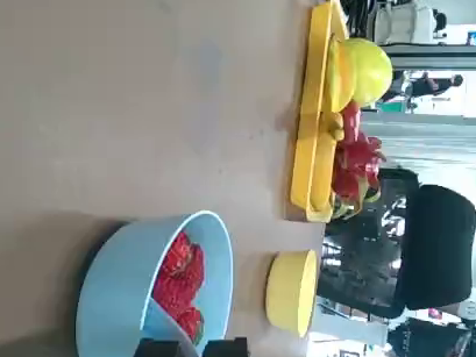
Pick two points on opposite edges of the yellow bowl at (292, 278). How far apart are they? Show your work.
Physical size ≈ 9.8 cm
Edge pixels: (287, 329), (294, 253)
Size in the image = √((294 - 287)² + (329 - 253)²) = 76 px
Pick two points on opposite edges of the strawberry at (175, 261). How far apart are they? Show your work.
Physical size ≈ 2.4 cm
Edge pixels: (169, 275), (187, 237)
Size in the image = √((187 - 169)² + (275 - 237)²) = 42 px
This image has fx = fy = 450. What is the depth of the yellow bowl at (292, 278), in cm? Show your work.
Depth = focal length · physical size / size in the image = 450 · 9.8 / 76 = 58.0 cm
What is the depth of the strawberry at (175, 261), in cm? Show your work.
Depth = focal length · physical size / size in the image = 450 · 2.4 / 42 = 25.7 cm
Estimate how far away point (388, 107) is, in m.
6.460
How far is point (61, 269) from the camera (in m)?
0.218
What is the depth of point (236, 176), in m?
0.436
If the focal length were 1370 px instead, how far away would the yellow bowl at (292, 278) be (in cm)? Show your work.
Depth = focal length · physical size / size in the image = 1370 · 9.8 / 76 = 176.7 cm
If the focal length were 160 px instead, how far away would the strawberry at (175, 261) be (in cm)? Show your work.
Depth = focal length · physical size / size in the image = 160 · 2.4 / 42 = 9.1 cm
